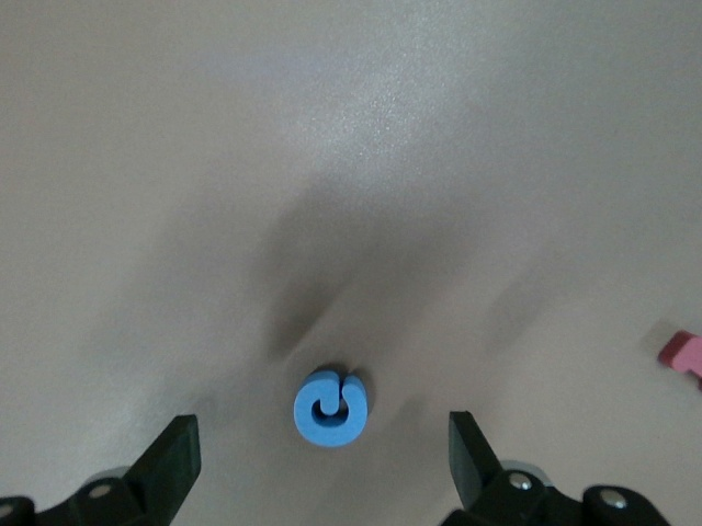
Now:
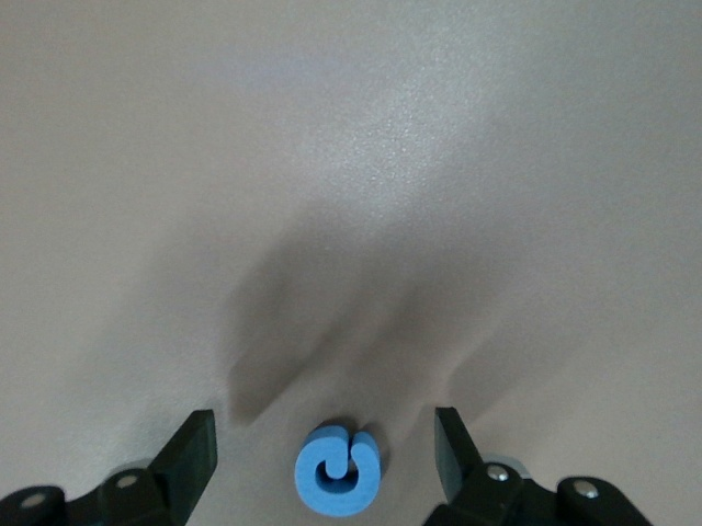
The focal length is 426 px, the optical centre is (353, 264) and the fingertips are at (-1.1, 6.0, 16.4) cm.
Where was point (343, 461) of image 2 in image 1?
[335, 400]
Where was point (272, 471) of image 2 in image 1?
[274, 410]
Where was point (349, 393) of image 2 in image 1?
[341, 343]
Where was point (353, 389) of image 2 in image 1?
[345, 340]
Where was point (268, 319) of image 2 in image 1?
[269, 279]
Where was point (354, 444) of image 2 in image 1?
[345, 385]
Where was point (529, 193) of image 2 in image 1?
[496, 167]
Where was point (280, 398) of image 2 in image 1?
[280, 347]
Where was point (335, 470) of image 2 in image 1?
[328, 408]
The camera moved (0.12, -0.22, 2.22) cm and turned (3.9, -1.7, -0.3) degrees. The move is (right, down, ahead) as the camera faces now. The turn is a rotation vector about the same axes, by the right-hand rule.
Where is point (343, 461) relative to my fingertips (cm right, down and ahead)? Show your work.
In image 1: (335, 400)
Lens distortion: small, but the shift is too small to rely on once the turn is undone
Depth by eye ≈ 15.5 cm
Right of the camera = (x − centre x) × depth ÷ focal length = (343 − 353) × 15.5 ÷ 426 = -0.4 cm
Down from the camera = (y − centre y) × depth ÷ focal length = (461 − 264) × 15.5 ÷ 426 = 7.2 cm
From the fingertips = (right, down, depth) − fingertips = (-0.4, 7.2, 15.5) − (-1.1, 6.0, 16.4) = (0.7, 1.2, -0.9) cm
Between the fingers? maybe
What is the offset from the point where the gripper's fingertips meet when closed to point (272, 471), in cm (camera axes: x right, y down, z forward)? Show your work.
In image 1: (274, 410)
Lens distortion: small
With the camera's turn undone = (274, 410) rotated by (-3.9, 1.7, 0.3) degrees = (284, 442)
Shift in y = 442 − 471 = -29 px
Pixels from centre = 442 − 264 = 178 px
Depth = (focal length × move down − pixels from centre × move ahead) ÷ shift = (426 × (-0.22) − 178 × 2.22) ÷ (-29) = (-93.72 − 395.16) ÷ (-29) = -488.88 ÷ (-29) = 16.9 cm
Right of the camera = (x − centre x) × depth ÷ focal length = (272 − 353) × 16.9 ÷ 426 = -3.2 cm
Down from the camera = (y − centre y) × depth ÷ focal length = (471 − 264) × 16.9 ÷ 426 = 8.2 cm
From the fingertips = (right, down, depth) − fingertips = (-3.2, 8.2, 16.9) − (-1.1, 6.0, 16.4) = (-2.1, 2.2, 0.5) cm
Between the fingers? no
